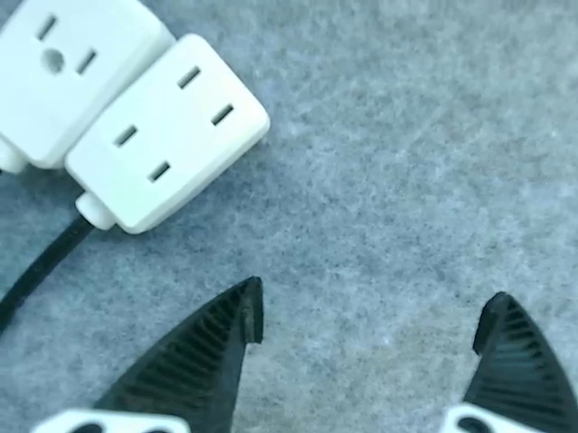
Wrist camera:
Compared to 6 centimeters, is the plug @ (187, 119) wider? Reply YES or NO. NO
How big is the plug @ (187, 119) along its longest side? 5.5 centimeters
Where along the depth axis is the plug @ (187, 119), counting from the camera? 10.0 centimeters
